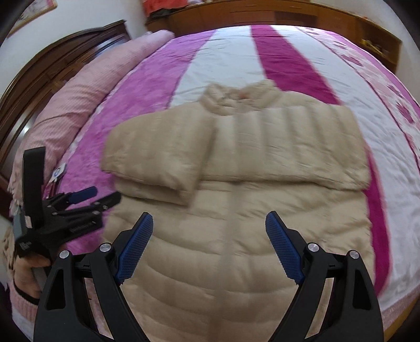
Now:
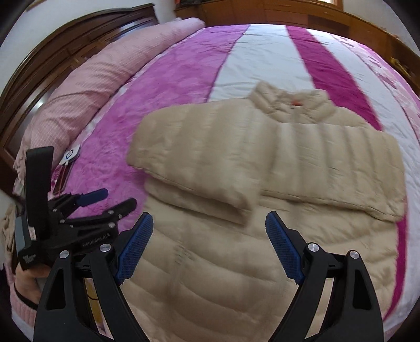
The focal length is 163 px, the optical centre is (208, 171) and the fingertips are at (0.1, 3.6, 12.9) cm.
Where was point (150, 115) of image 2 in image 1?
[116, 127]
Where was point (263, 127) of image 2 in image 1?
[198, 121]
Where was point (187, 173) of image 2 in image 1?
[138, 167]
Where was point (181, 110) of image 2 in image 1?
[136, 120]
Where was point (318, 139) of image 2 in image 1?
[256, 123]
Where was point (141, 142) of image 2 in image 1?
[109, 150]
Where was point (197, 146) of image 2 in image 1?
[144, 146]
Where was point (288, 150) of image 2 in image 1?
[227, 138]
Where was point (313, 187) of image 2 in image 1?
[251, 166]
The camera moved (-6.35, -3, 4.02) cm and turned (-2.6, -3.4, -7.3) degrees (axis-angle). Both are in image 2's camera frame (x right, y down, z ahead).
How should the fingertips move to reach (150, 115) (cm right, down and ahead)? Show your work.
In image 1: (116, 127)
Lens distortion: too large to triangulate
Estimated depth ≈ 25.8 cm
Right of the camera ≈ -10.1 cm
Down from the camera ≈ -9.9 cm
Offset = (right, down, depth) − fingertips = (-10.1, -9.9, 25.8) − (0.1, 3.6, 12.9) = (-10.2, -13.5, 12.9) cm
Would the fingertips close on that exact spot? no
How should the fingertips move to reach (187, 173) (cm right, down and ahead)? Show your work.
In image 1: (138, 167)
Lens distortion: too large to triangulate
Estimated depth ≈ 18.9 cm
Right of the camera = (x − centre x) × depth / focal length = (187 − 208) × 18.9 / 163 = -2.4 cm
Down from the camera = (y − centre y) × depth / focal length = (173 − 171) × 18.9 / 163 = 0.2 cm
Offset = (right, down, depth) − fingertips = (-2.4, 0.2, 18.9) − (0.1, 3.6, 12.9) = (-2.5, -3.4, 6.0) cm
Would the fingertips close on that exact spot? no
